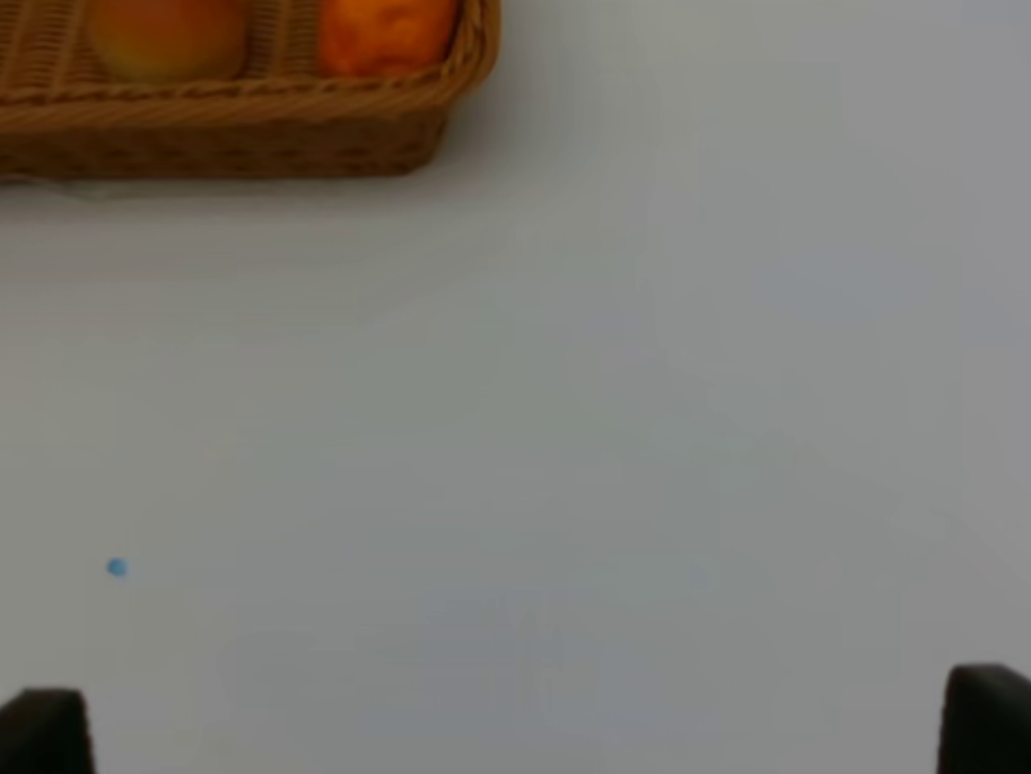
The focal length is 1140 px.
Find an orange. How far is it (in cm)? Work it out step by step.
Position in the image: (379, 29)
Endpoints: (320, 30), (453, 30)
Size in pixels = 453 - 320 = 133 px
Physical size ~ 5.3 cm
Distance = focal length * physical size / size in pixels = 1140 * 5.3 / 133 = 45.4 cm
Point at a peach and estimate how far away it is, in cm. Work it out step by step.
Position in the image: (152, 31)
Endpoints: (87, 34), (244, 34)
Size in pixels = 244 - 87 = 157 px
Physical size ~ 6.4 cm
Distance = focal length * physical size / size in pixels = 1140 * 6.4 / 157 = 46.5 cm
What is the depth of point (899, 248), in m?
0.47
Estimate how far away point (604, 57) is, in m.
0.53
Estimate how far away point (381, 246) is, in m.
0.48
